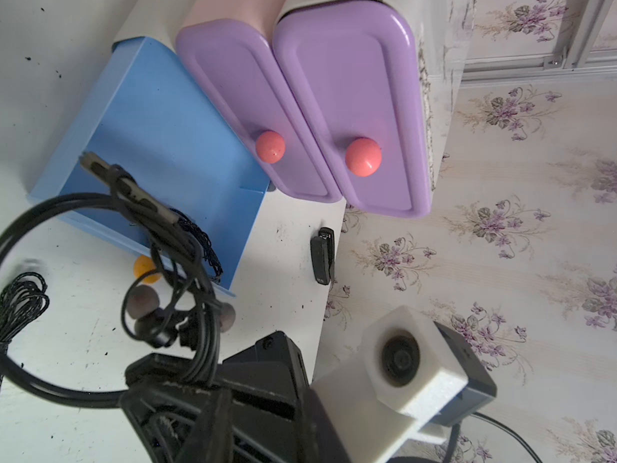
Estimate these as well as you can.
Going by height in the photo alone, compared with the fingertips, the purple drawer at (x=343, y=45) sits higher.
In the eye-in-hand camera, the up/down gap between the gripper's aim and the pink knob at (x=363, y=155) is 2.0 centimetres up.
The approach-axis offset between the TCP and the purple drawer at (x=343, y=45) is 12.2 centimetres.
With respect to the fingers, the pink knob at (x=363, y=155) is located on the right.
